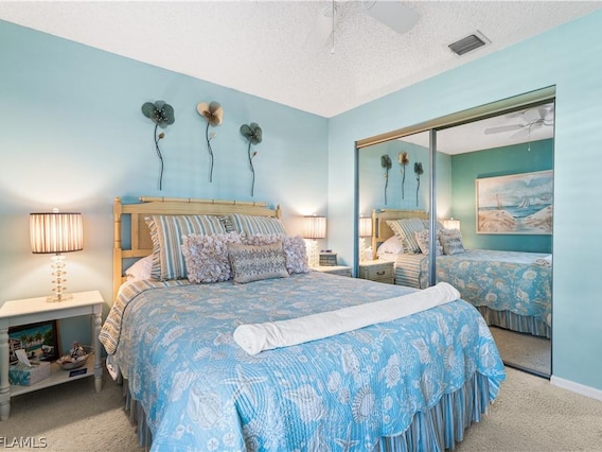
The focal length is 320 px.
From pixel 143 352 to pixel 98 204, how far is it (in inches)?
65.2

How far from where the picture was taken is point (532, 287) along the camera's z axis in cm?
242

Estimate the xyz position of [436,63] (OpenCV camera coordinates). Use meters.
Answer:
(1.18, -1.42, 2.73)

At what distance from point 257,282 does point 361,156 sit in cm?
225

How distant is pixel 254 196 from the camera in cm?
352

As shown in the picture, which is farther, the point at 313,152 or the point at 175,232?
the point at 313,152

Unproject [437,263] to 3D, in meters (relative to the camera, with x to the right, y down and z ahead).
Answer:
(1.33, 0.37, 3.04)

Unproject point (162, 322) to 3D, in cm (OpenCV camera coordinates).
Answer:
(-64, 45, 150)

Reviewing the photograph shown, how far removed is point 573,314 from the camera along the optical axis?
2133 millimetres

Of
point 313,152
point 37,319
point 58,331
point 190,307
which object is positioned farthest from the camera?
point 313,152

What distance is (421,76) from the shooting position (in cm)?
298

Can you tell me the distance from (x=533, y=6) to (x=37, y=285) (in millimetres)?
3936

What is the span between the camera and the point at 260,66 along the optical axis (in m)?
2.85

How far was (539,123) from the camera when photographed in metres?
2.36

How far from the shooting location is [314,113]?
13.3ft

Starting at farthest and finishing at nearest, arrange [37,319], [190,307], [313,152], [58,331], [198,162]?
[313,152], [198,162], [58,331], [37,319], [190,307]

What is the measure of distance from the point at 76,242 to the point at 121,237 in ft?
1.45

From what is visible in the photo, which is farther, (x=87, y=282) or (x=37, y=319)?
(x=87, y=282)

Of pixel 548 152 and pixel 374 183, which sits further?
pixel 374 183

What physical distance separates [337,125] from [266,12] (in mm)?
2106

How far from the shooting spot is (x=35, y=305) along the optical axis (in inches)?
83.6

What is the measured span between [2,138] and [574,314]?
416 centimetres

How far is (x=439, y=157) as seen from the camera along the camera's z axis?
3.03 meters
